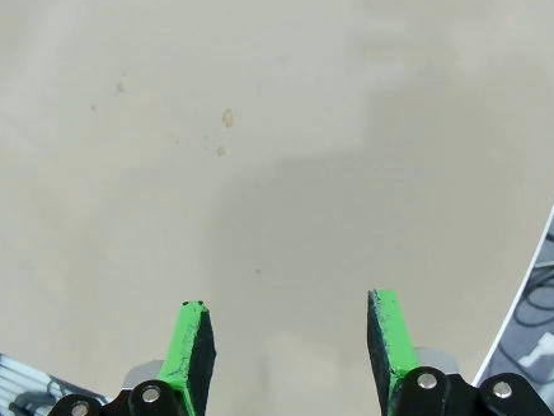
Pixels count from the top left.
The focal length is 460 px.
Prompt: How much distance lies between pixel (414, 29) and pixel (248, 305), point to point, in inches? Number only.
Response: 8.7

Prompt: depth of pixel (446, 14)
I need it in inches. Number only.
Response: 9.6

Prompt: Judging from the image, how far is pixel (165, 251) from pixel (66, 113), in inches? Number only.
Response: 4.9

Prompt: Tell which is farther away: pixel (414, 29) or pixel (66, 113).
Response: pixel (66, 113)

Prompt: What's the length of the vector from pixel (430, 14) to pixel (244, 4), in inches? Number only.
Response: 4.3

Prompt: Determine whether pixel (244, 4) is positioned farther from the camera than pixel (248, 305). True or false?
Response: False.

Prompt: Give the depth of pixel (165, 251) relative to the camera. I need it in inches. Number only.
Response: 13.0

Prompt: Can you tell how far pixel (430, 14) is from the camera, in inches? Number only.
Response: 9.6

